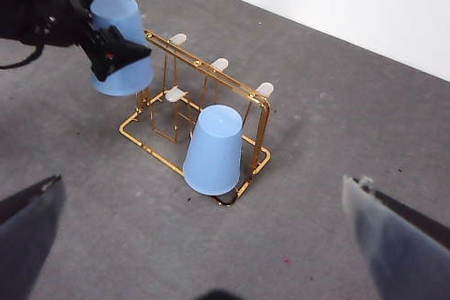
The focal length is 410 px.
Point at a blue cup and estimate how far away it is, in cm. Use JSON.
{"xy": [211, 167], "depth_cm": 52.9}
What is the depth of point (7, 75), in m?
0.732
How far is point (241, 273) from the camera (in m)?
0.532
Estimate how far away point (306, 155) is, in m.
0.674
